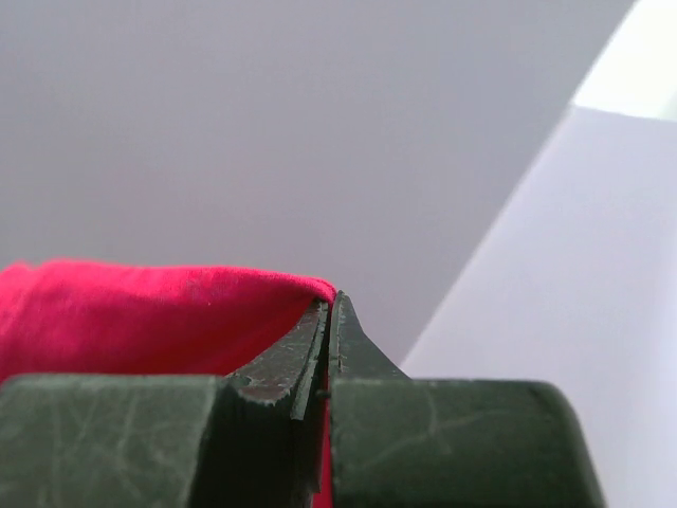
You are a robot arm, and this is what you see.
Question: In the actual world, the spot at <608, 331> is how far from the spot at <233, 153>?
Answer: 0.578 metres.

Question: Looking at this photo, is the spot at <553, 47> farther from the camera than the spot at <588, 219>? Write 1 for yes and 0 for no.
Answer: 1

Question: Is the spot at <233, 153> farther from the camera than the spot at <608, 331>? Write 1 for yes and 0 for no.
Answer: 1

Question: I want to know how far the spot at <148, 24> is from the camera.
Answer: 0.607 metres.

